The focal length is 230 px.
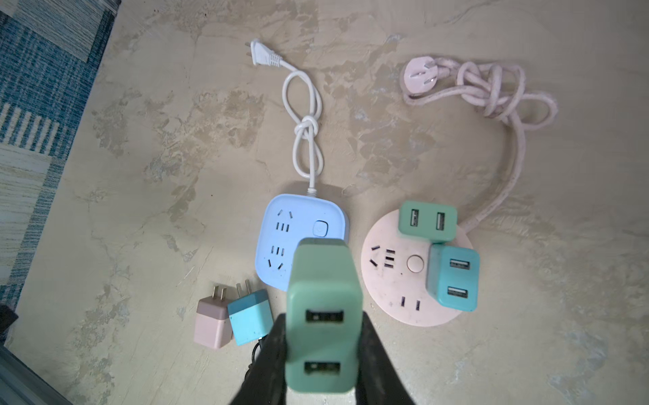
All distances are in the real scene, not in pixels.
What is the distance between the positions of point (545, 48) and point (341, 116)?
21.8 centimetres

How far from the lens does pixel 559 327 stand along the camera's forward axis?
0.644 ft

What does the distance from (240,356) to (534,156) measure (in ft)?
1.244

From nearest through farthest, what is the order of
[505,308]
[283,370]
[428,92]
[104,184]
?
[283,370] → [505,308] → [428,92] → [104,184]

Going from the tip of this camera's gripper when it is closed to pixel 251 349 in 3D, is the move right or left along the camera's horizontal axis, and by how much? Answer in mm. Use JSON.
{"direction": "left", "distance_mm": 81}

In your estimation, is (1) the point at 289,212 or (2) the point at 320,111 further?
(2) the point at 320,111

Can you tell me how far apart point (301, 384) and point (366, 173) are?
0.227m

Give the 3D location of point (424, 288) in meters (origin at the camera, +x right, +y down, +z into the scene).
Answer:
(0.093, 0.075, 0.205)

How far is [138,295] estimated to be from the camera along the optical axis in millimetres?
338

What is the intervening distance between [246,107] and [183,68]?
0.162m

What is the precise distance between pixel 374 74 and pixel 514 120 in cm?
15.6

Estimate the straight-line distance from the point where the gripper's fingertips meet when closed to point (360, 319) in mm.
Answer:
27

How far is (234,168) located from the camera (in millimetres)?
326

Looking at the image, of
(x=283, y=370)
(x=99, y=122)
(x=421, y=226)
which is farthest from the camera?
(x=99, y=122)

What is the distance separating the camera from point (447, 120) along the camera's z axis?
0.824 ft

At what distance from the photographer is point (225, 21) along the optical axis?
382mm

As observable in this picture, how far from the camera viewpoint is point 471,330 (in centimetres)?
21.4

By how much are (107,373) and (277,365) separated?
44.1 cm

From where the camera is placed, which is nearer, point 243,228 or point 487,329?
point 487,329

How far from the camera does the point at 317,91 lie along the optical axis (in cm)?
30.1

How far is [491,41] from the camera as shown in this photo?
25.2cm

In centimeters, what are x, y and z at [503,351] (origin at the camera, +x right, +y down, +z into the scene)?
(16.4, 12.8, 20.5)

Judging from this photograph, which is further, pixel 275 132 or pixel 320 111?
pixel 275 132

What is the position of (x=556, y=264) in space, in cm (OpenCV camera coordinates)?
(21.1, 5.4, 20.4)

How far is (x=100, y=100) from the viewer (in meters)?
0.451

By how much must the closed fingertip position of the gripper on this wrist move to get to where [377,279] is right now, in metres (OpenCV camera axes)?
(0.055, 0.021, 0.123)

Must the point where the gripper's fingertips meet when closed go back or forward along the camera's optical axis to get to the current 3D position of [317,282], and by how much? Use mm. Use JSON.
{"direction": "back", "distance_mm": 19}
